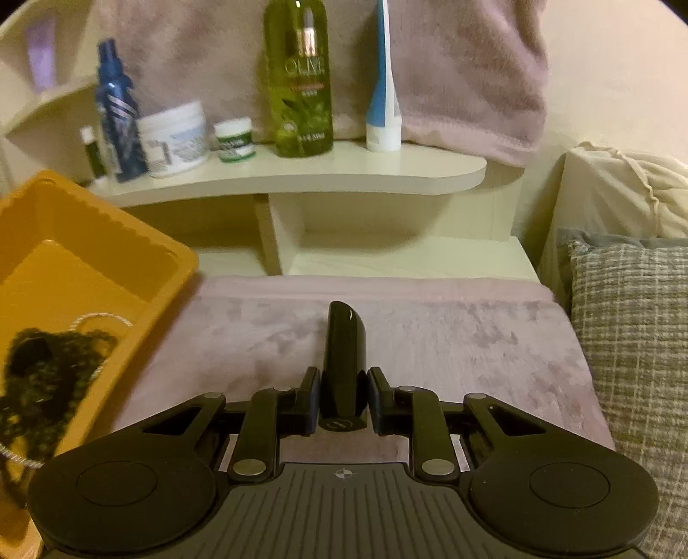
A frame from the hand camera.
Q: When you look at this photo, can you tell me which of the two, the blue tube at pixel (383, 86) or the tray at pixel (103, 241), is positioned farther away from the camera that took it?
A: The tray.
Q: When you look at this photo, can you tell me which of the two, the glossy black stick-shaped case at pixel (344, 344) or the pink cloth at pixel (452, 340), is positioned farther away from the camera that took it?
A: The pink cloth.
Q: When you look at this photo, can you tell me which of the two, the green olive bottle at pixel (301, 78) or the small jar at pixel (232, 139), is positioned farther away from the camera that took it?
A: The small jar.
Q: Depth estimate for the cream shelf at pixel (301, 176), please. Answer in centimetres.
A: About 20.5 centimetres.
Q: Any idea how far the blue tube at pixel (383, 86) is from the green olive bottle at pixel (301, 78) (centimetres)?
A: About 5.7 centimetres.
